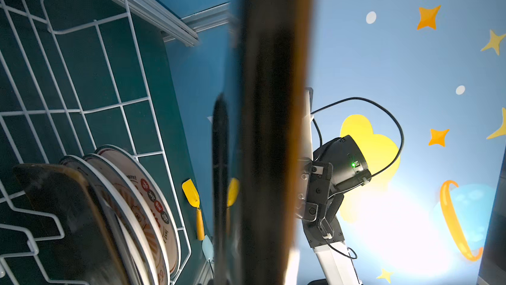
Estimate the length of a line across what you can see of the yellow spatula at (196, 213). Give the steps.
Physical span ≈ 19.3 cm
Edges: (187, 180), (204, 237)
Span in the image = √((204 − 187)² + (237 − 180)²) = 59 px
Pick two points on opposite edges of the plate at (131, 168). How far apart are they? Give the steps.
Physical span ≈ 15.3 cm
Edges: (111, 145), (179, 255)
Span in the image = √((179 − 111)² + (255 − 145)²) = 129 px
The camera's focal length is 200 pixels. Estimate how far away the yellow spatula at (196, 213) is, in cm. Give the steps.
Depth = focal length × physical span / span in the image = 200 × 19.3 / 59 = 65.4 cm
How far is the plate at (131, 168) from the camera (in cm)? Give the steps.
Depth = focal length × physical span / span in the image = 200 × 15.3 / 129 = 23.7 cm
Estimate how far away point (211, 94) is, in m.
0.671
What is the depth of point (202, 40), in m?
0.625
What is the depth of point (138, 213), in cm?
20.2
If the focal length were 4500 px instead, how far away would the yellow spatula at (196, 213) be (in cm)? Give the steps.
Depth = focal length × physical span / span in the image = 4500 × 19.3 / 59 = 1472.0 cm
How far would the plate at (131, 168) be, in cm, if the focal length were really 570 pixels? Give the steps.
Depth = focal length × physical span / span in the image = 570 × 15.3 / 129 = 67.6 cm
